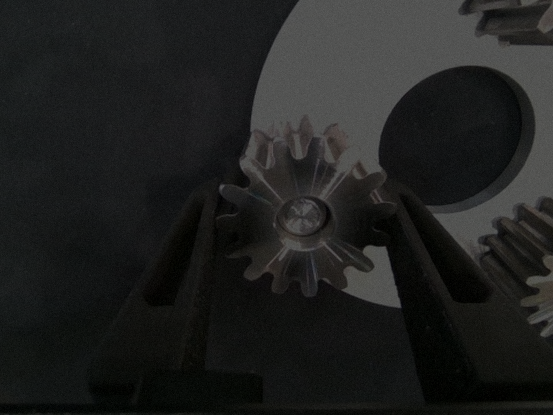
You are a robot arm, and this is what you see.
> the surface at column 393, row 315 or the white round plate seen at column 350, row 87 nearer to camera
Weighing the surface at column 393, row 315 against the white round plate seen at column 350, row 87 for camera distance, the nearer is the white round plate seen at column 350, row 87.
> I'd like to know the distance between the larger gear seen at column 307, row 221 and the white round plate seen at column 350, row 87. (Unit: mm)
As the crow flies, the larger gear seen at column 307, row 221 to the white round plate seen at column 350, row 87 is 48 mm.
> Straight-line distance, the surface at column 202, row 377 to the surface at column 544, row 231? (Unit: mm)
Going straight from the surface at column 202, row 377 to the surface at column 544, row 231 covers 123 mm.
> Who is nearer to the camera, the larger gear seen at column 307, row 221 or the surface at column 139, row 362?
From the camera's viewpoint, the closer of the larger gear seen at column 307, row 221 and the surface at column 139, row 362 is the surface at column 139, row 362.
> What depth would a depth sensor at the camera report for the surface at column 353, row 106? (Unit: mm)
The surface at column 353, row 106 sits 125 mm from the camera.
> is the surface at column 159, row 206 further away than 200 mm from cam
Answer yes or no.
No
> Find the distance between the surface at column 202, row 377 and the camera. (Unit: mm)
The distance between the camera and the surface at column 202, row 377 comes out to 60 mm.
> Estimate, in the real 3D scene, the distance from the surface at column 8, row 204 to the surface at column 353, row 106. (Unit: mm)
Measured point to point, the surface at column 8, row 204 and the surface at column 353, row 106 are 145 mm apart.
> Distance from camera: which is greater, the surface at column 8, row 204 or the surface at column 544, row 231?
As for the surface at column 8, row 204 and the surface at column 544, row 231, the farther away is the surface at column 8, row 204.
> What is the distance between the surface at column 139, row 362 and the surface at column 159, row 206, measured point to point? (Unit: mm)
The surface at column 139, row 362 and the surface at column 159, row 206 are 94 mm apart.
